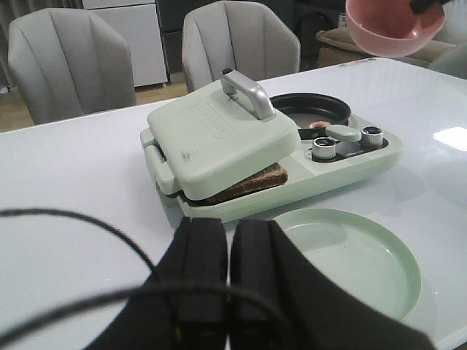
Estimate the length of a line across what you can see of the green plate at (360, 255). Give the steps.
Physical size ≈ 16.7 cm
Opposite edges: (295, 210), (418, 295)
Apparent size = √((418 − 295)² + (295 − 210)²) = 150 px
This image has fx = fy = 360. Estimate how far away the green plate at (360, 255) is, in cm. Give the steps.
Distance = focal length × physical size ÷ apparent size = 360 × 16.7 ÷ 150 = 40.1 cm
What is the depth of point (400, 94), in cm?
86.9
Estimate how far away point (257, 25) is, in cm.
142.3
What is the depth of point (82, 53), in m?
1.594
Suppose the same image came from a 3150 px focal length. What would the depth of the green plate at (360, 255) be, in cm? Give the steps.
Distance = focal length × physical size ÷ apparent size = 3150 × 16.7 ÷ 150 = 350.7 cm
